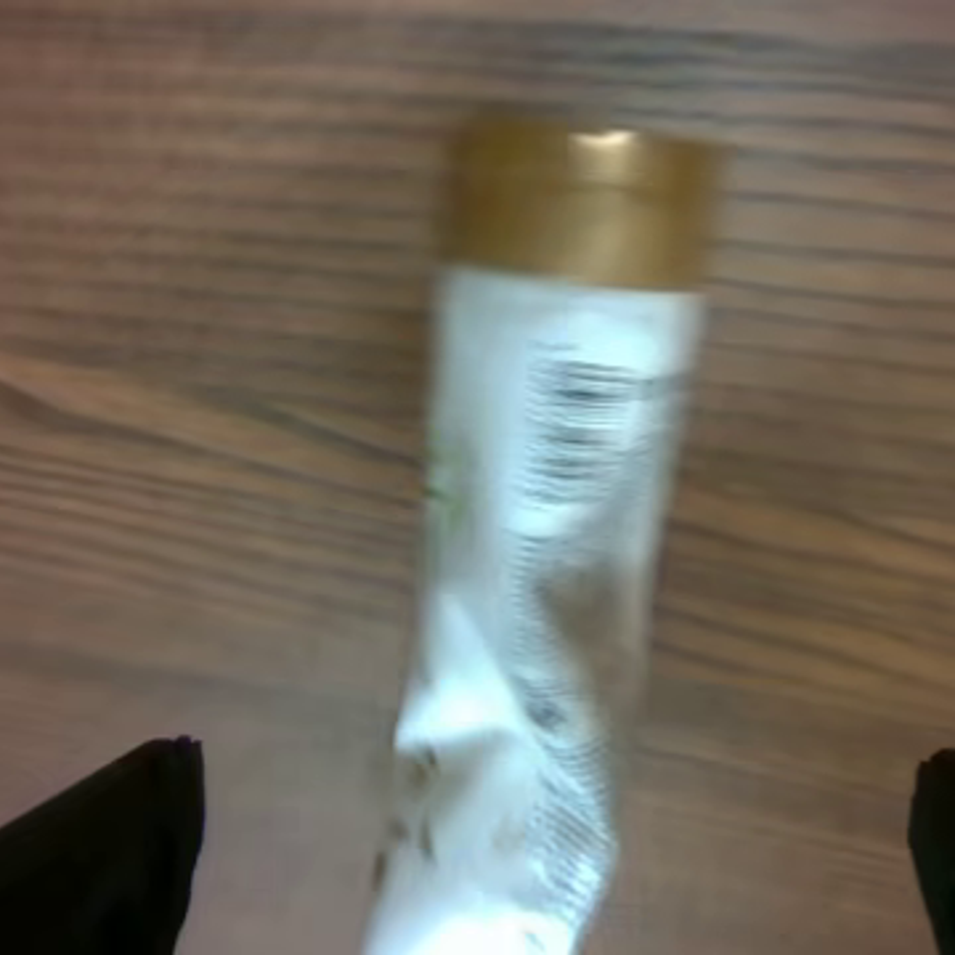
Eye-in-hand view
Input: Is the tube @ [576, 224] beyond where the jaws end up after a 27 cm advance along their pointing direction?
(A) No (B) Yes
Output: A
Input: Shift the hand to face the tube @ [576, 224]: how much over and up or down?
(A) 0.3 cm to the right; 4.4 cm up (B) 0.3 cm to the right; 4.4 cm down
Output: A
